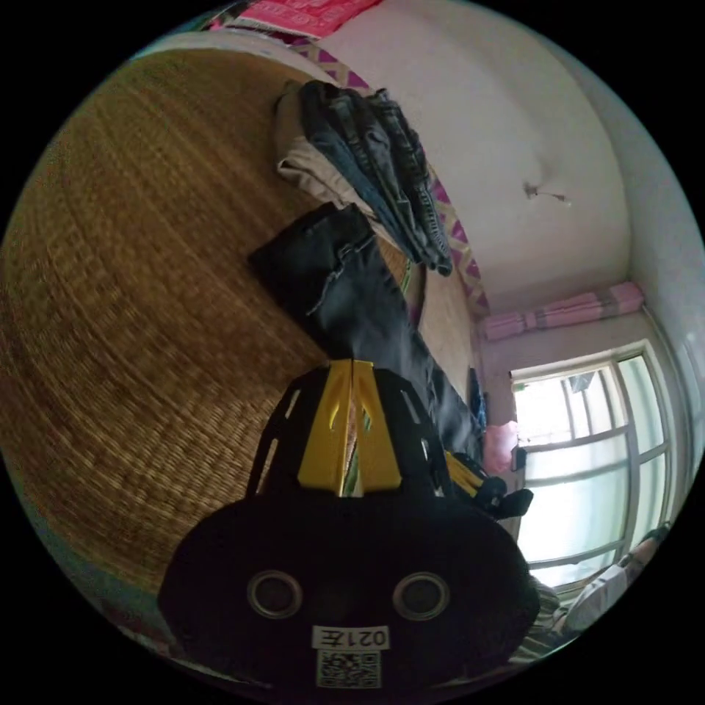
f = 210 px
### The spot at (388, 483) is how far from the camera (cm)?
6.0

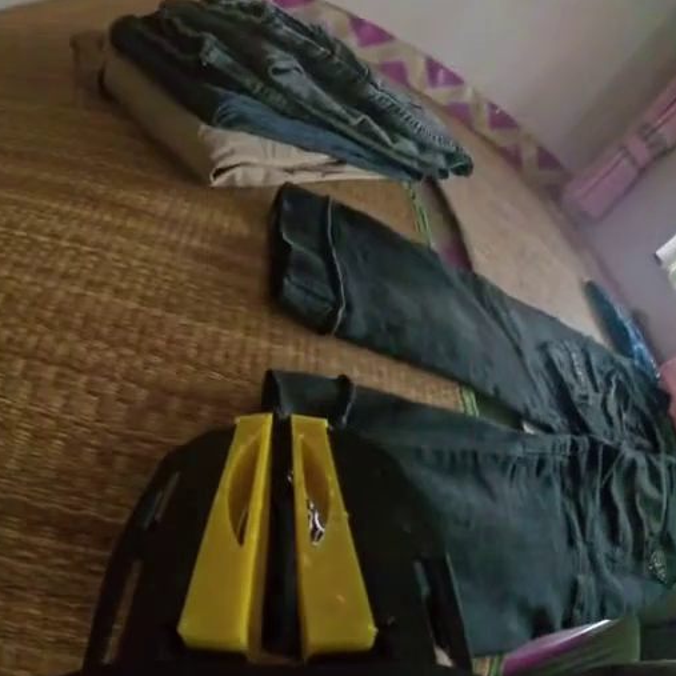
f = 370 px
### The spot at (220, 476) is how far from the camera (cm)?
8.8

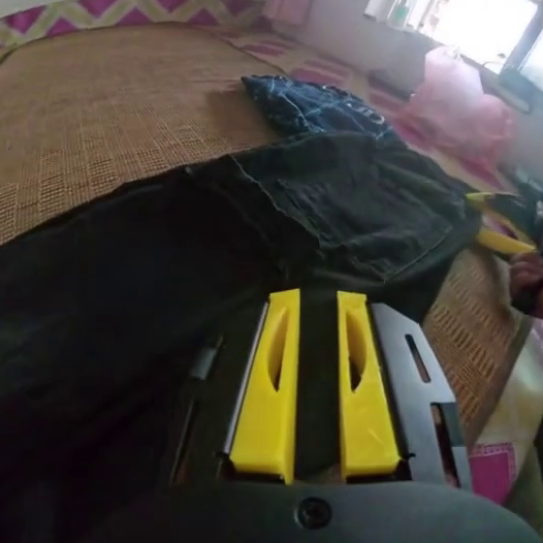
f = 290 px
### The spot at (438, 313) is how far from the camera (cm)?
26.4

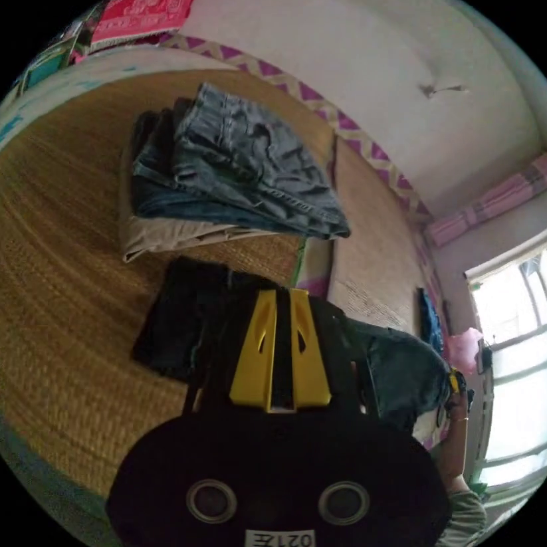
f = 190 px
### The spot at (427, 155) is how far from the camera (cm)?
117.4

